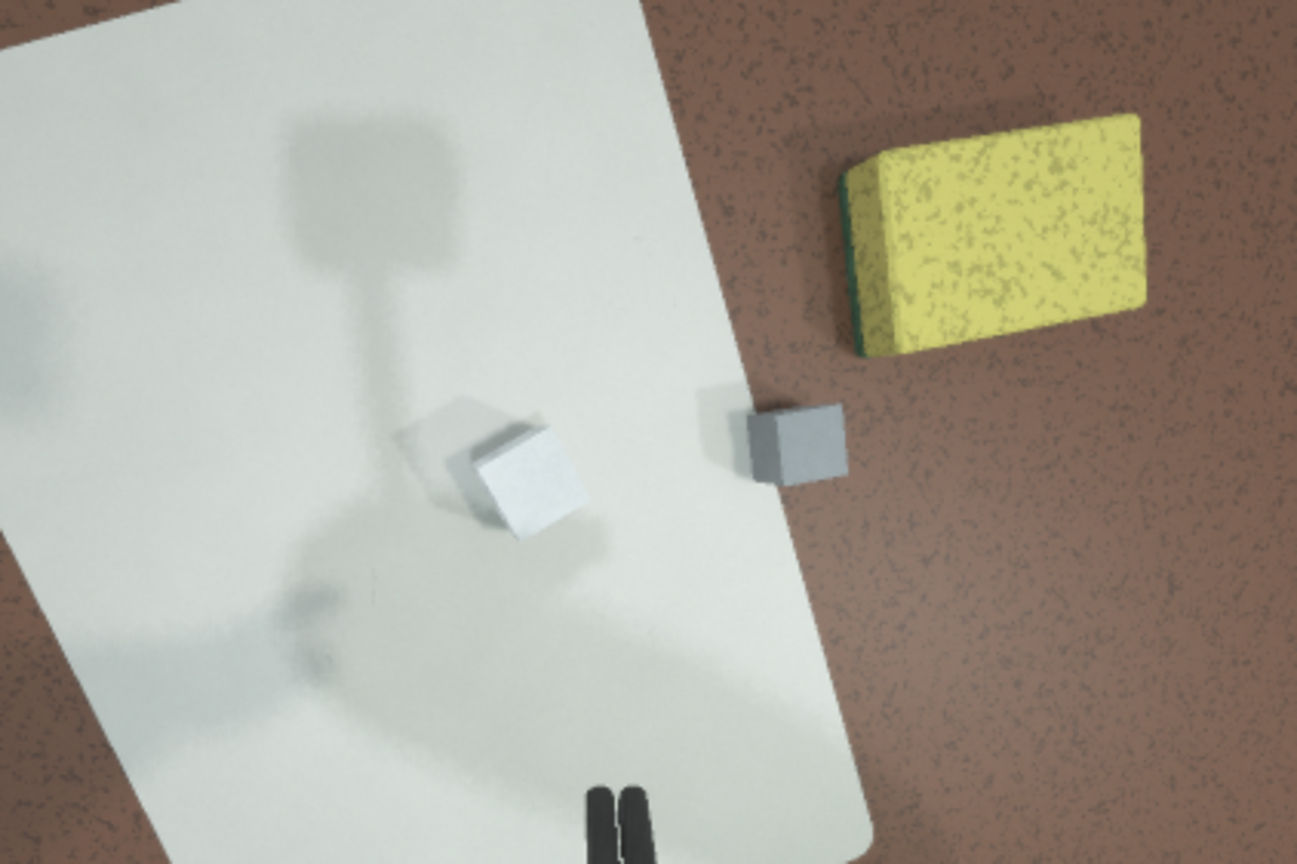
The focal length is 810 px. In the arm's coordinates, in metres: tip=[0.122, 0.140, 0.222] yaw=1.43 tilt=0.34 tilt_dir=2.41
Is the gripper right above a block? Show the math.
Block: at (530, 481)
Going straight down, the gripper lands at: (498, 602)
Offset right in the image ≈ 0.008 m
Offset up in the image ≈ 0.050 m
Image right, in the arm's axes = (cos(yaw), sin(yaw)) = (cos(1.43), sin(1.43)) = (0.140, 0.990)
Image up, in the arm's axes = (-sin(yaw), cos(yaw)) = (-0.990, 0.140)
Move = offset right * image right + offset up * image up = 0.008 * (0.140, 0.990) + 0.050 * (-0.990, 0.140) = (-0.048, 0.015) m
Goal = tip + move = (0.122, 0.140) + (-0.048, 0.015) = (0.074, 0.155) m
Length of the move = sqrt((-0.048)^2 + 0.015^2) = 0.050 m
Lined up (within 0.02 m)? 0.050 >= 0.02, so no
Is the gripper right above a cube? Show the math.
Cube: at (797, 444)
Going straight down, the gripper lands at: (498, 602)
Offset right in the image ≈ 0.112 m
Offset up in the image ≈ 0.060 m
Image right, in the arm's axes = (cos(yaw), sin(yaw)) = (cos(1.43), sin(1.43)) = (0.140, 0.990)
Image up, in the arm's axes = (-sin(yaw), cos(yaw)) = (-0.990, 0.140)
Move = offset right * image right + offset up * image up = 0.112 * (0.140, 0.990) + 0.060 * (-0.990, 0.140) = (-0.044, 0.119) m
Goal = tip + move = (0.122, 0.140) + (-0.044, 0.119) = (0.078, 0.259) m
Length of the move = sqrt((-0.044)^2 + 0.119^2) = 0.127 m
Lined up (within 0.02 m)? 0.127 >= 0.02, so no
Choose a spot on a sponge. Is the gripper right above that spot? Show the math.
Sponge: at (994, 235)
Going straight down, the gripper lands at: (498, 602)
Offset right in the image ≈ 0.188 m
Offset up in the image ≈ 0.138 m
Image right, in the arm's axes = (cos(yaw), sin(yaw)) = (cos(1.43), sin(1.43)) = (0.140, 0.990)
Image up, in the arm's axes = (-sin(yaw), cos(yaw)) = (-0.990, 0.140)
Move = offset right * image right + offset up * image up = 0.188 * (0.140, 0.990) + 0.138 * (-0.990, 0.140) = (-0.110, 0.205) m
Goal = tip + move = (0.122, 0.140) + (-0.110, 0.205) = (0.012, 0.345) m
Length of the move = sqrt((-0.110)^2 + 0.205^2) = 0.233 m
Lined up (within 0.02 m)? 0.233 >= 0.02, so no
